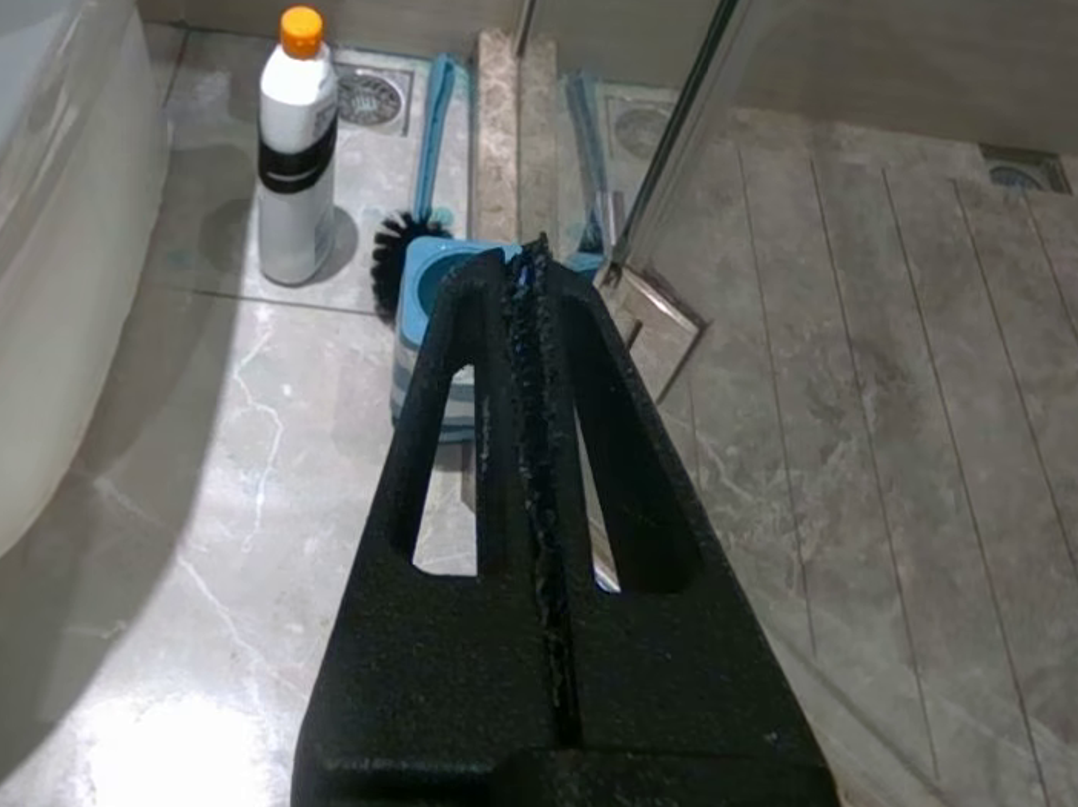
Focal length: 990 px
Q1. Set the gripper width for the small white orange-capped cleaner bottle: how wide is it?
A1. 64 mm.

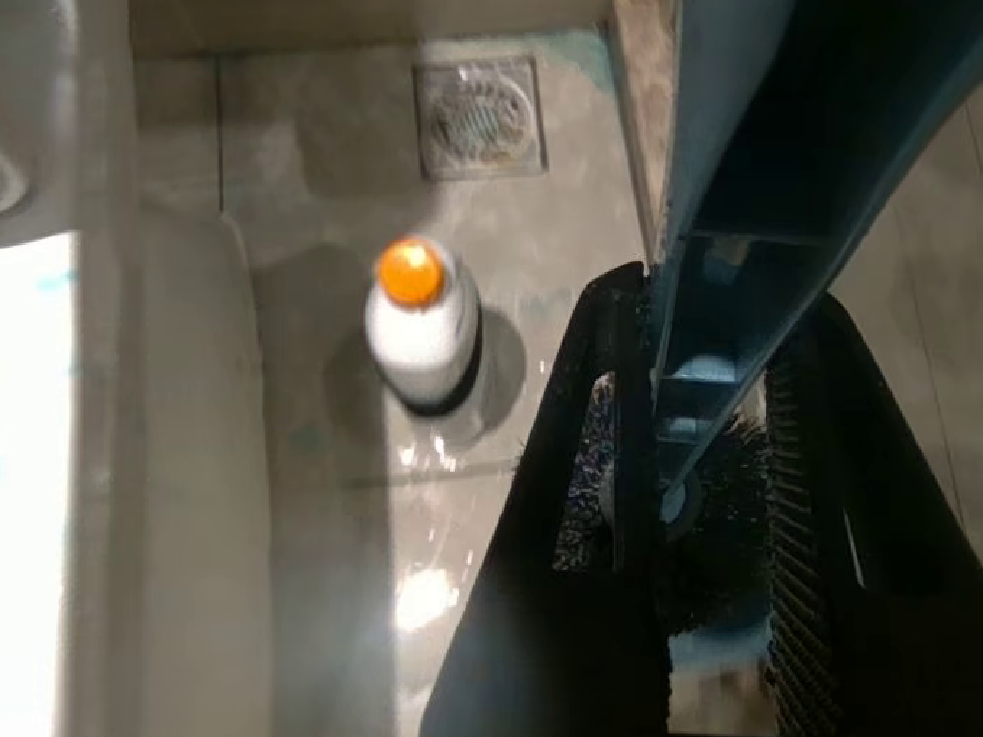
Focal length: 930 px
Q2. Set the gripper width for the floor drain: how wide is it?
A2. 96 mm.

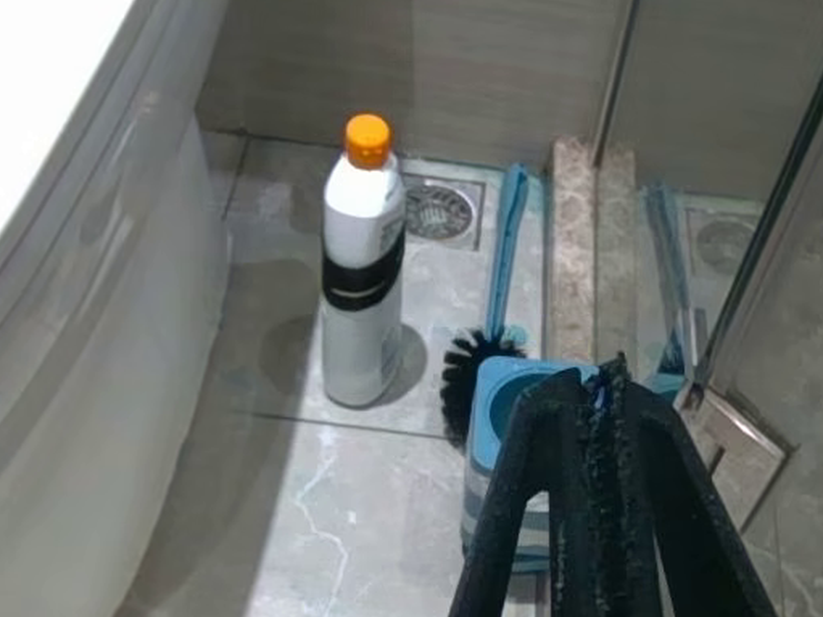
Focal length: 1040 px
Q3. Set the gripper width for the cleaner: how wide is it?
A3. 63 mm.

